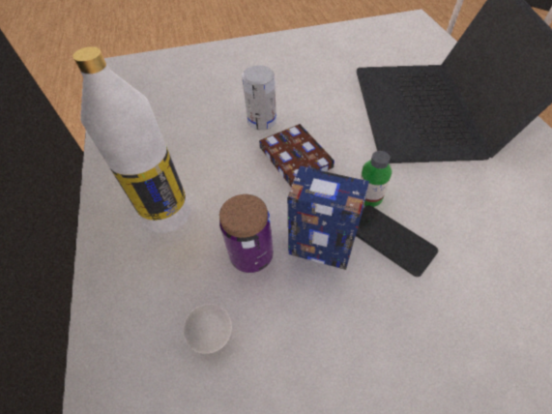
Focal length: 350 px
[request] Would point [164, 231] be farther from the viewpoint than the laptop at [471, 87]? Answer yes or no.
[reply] No.
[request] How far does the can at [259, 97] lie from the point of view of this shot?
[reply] 71 centimeters.
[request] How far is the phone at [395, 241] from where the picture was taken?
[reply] 59 centimeters.
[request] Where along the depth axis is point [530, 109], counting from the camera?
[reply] 62 centimeters.
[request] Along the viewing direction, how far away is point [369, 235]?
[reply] 60 centimeters.
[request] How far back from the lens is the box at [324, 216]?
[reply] 47 centimeters.
